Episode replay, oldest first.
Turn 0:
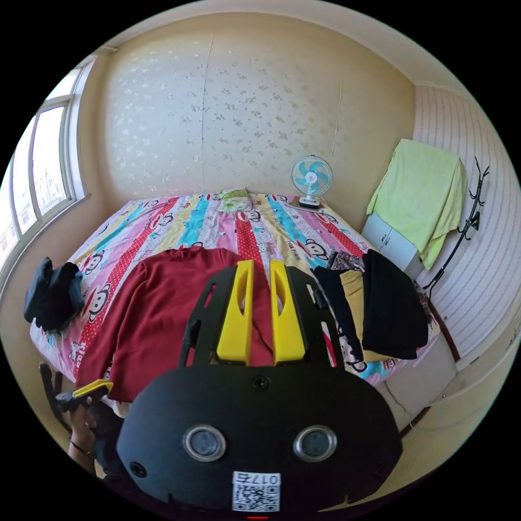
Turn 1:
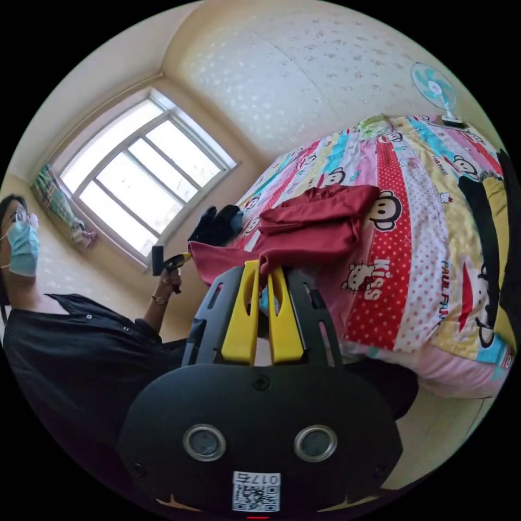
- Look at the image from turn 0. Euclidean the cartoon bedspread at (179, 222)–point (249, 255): 59.1 cm
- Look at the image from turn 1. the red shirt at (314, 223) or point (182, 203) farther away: point (182, 203)
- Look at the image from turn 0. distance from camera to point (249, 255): 72.0 cm
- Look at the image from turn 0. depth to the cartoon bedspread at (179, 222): 92.1 cm
